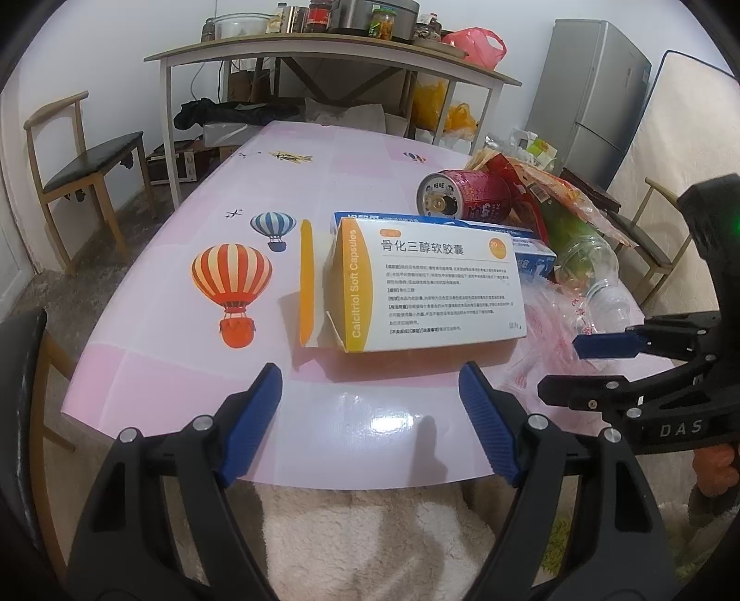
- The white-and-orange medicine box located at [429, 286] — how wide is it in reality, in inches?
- 2.8 inches
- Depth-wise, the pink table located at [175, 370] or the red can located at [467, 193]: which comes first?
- The pink table
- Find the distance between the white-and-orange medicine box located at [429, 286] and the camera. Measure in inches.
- 5.9 inches
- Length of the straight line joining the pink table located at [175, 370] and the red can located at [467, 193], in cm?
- 25.6 centimetres
